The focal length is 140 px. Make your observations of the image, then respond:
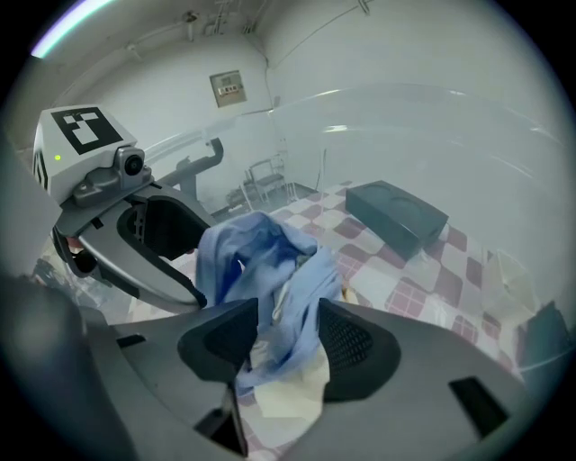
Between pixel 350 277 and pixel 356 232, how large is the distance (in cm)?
13.4

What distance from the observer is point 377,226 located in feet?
0.960

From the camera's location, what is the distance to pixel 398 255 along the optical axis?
24.6cm

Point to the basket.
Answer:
[508,290]

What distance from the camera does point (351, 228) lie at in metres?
0.341

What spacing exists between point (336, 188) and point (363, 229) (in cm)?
28.0

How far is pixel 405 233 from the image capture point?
0.220m

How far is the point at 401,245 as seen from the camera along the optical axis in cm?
23.5

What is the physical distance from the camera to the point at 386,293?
0.198 metres

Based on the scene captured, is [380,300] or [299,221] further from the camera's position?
[299,221]

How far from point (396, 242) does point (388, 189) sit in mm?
180

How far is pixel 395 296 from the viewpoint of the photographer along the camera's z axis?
188mm

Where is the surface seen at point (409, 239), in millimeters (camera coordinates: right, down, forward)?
(239, 10, 215)

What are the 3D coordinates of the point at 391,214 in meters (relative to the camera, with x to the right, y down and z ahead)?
(0.228, -0.042, 0.252)

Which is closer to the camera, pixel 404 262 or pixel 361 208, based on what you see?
pixel 404 262

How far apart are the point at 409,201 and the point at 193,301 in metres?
0.440

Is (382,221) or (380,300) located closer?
(380,300)

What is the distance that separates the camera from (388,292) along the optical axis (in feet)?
0.650
